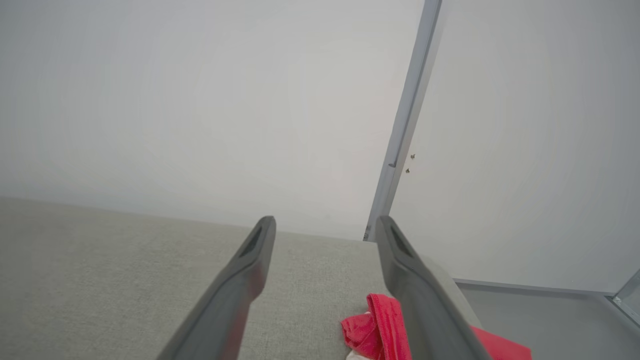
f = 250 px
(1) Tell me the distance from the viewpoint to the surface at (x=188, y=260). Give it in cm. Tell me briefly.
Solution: The estimated depth of the surface at (x=188, y=260) from the camera is 35.2 cm.
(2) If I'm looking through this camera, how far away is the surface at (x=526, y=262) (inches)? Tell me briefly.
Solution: Relative to the camera, the surface at (x=526, y=262) sits at a depth of 30.4 in.
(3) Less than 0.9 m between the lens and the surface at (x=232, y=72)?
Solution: yes
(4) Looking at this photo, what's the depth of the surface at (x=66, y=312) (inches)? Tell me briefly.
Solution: The depth of the surface at (x=66, y=312) is 10.0 in.
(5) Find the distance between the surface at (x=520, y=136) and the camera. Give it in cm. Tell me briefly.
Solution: The surface at (x=520, y=136) lies at roughly 60.0 cm from the camera.
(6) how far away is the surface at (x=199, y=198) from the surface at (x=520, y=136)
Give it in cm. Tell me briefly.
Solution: Measured in 3D, the distance from the surface at (x=520, y=136) to the surface at (x=199, y=198) is 79.4 cm.
